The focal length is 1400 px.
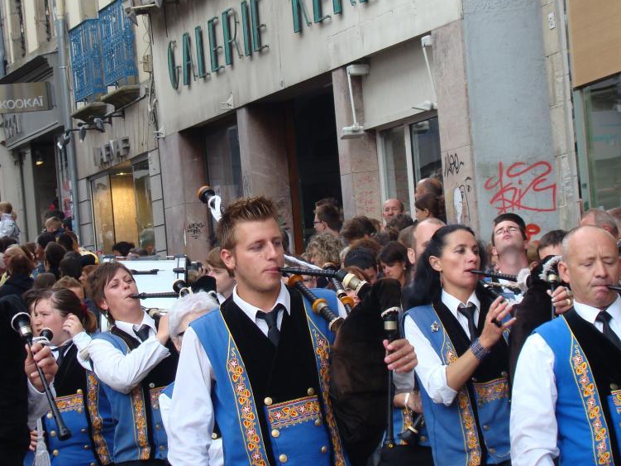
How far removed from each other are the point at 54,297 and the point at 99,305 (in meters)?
0.38

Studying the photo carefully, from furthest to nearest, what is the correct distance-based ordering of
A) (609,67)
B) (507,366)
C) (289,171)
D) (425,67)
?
(289,171) > (425,67) > (609,67) > (507,366)

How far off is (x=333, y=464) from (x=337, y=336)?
48 centimetres

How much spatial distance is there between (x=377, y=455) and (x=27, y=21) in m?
23.0

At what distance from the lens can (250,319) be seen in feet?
17.4

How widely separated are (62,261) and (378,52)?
4992mm

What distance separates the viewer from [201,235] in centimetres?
2163

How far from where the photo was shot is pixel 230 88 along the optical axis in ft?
65.2

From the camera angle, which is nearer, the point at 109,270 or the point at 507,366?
the point at 507,366

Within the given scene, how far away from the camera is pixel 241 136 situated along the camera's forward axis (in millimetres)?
19958

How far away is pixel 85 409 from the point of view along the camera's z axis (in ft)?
25.9

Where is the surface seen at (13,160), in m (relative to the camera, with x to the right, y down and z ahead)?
(-6.58, -1.60, 31.08)

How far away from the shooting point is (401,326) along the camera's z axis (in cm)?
640

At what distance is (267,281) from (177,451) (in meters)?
0.71

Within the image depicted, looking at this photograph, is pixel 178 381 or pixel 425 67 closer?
pixel 178 381

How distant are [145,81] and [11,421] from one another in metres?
17.5

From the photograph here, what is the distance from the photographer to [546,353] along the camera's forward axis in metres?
5.21

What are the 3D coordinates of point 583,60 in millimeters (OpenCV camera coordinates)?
(2579, -1625, 13159)

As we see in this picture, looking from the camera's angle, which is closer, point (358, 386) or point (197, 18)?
point (358, 386)

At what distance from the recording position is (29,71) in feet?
95.1

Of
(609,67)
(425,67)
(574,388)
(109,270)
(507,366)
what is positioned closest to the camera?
(574,388)

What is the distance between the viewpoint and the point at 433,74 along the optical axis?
14.8 m

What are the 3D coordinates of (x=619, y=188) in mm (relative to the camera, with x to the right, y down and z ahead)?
(2859, -412, 12894)
